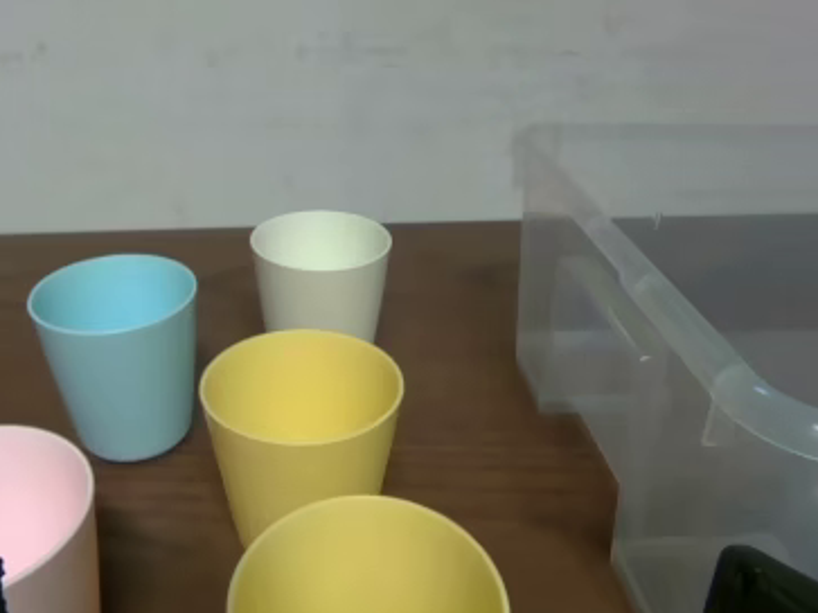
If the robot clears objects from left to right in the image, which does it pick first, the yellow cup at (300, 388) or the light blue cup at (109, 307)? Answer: The light blue cup
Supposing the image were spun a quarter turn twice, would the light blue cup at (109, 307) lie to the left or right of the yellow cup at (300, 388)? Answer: Right
